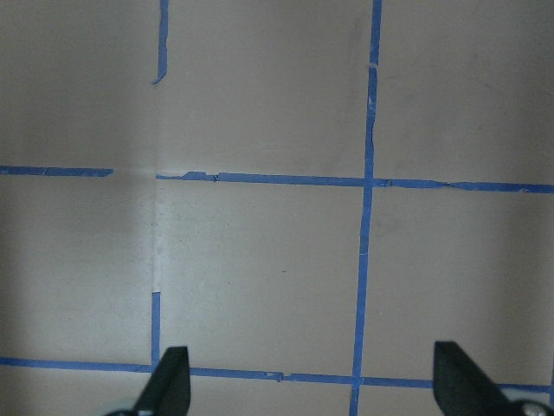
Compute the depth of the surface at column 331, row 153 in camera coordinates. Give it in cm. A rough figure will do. Around 47 centimetres.
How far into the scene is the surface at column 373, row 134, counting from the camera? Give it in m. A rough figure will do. Looks like 0.46 metres.
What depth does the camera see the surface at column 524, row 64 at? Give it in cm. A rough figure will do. Somewhere near 45 centimetres.
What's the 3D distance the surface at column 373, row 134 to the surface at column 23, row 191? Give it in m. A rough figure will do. 0.42 metres
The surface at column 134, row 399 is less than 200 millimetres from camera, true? No
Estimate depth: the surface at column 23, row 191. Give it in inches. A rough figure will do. The camera is 19 inches from the surface at column 23, row 191.
